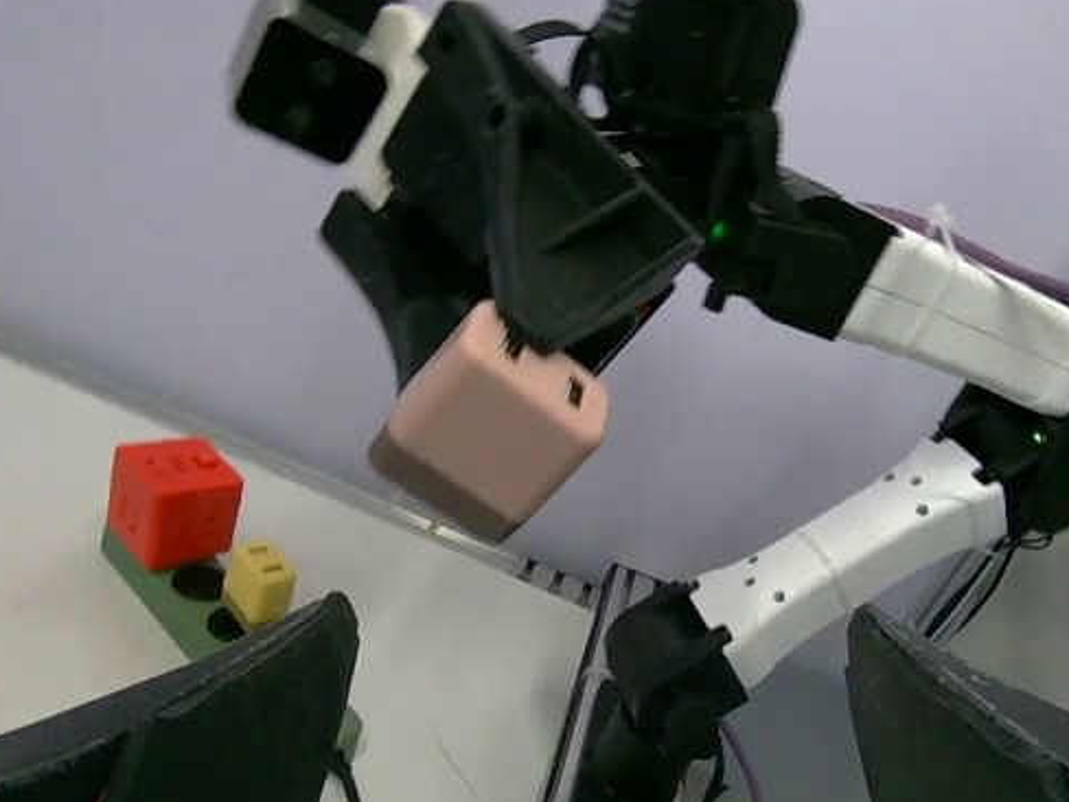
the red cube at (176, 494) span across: 8cm
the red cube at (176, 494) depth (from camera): 53cm
